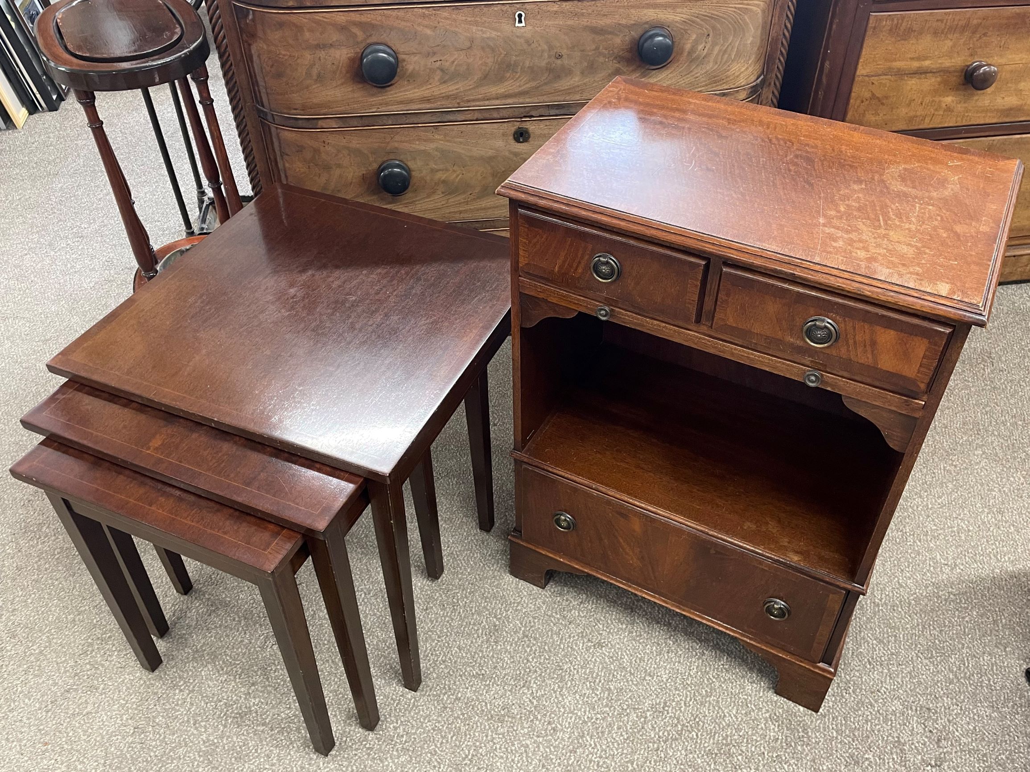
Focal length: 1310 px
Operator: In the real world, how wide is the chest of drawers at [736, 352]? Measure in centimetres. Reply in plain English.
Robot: The chest of drawers at [736, 352] is roughly 52.1 centimetres across.
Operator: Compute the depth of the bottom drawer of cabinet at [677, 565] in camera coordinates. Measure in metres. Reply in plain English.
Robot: The distance from the camera to the bottom drawer of cabinet at [677, 565] is 1.752 metres.
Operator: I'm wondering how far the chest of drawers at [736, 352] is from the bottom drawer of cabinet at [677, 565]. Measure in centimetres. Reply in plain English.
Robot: The straight-line distance between the bottom drawer of cabinet at [677, 565] and the chest of drawers at [736, 352] is 38.2 centimetres.
